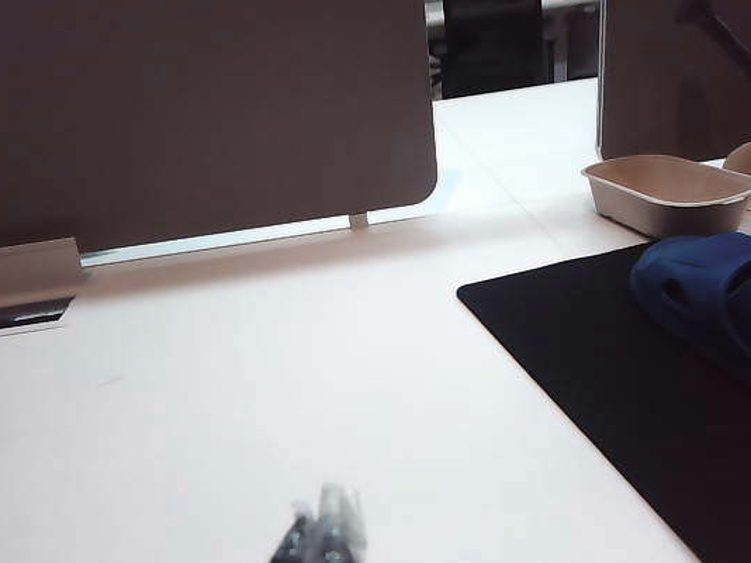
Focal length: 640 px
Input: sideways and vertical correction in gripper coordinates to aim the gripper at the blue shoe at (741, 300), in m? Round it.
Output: right by 0.24 m and down by 0.15 m
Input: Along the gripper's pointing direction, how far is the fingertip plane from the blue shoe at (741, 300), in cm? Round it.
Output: 29 cm
